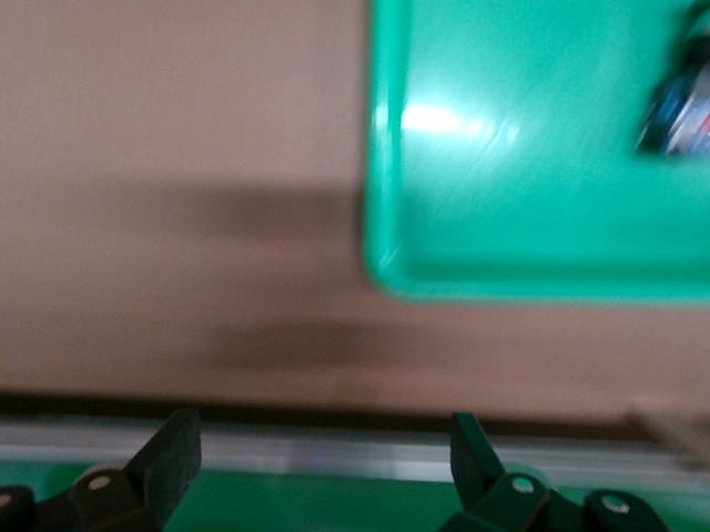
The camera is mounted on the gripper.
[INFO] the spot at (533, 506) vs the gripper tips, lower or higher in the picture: lower
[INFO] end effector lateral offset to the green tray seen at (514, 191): 10 centimetres right
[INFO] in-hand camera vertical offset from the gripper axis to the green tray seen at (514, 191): 9 centimetres up
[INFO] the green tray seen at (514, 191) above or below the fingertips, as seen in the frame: above
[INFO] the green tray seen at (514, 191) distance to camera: 25 centimetres
